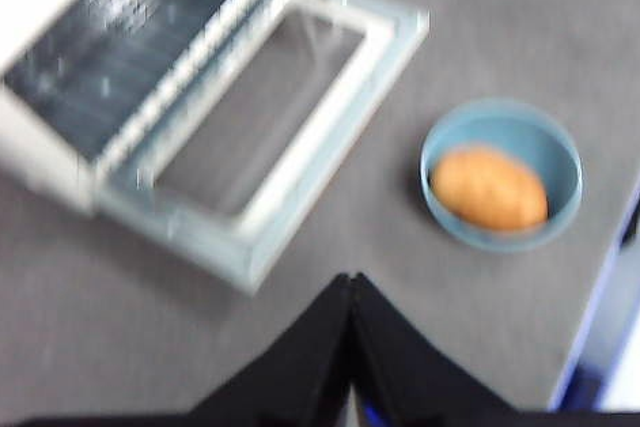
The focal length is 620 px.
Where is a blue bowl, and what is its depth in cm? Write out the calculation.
Position in the image: (510, 127)
Opposite edges: (420, 176), (580, 176)
Size in pixels = 580 - 420 = 160 px
Real size ~ 12.0 cm
Distance from the camera = focal length * real size / size in pixels = 620 * 12.0 / 160 = 46.5 cm
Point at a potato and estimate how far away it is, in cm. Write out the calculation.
Position in the image: (485, 188)
Opposite edges: (438, 162), (546, 219)
Size in pixels = sqrt((546 - 438)**2 + (219 - 162)**2) = 122 px
Real size ~ 9.1 cm
Distance from the camera = focal length * real size / size in pixels = 620 * 9.1 / 122 = 46.2 cm
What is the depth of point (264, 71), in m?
0.60
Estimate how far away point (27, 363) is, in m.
0.49
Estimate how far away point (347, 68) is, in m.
0.59
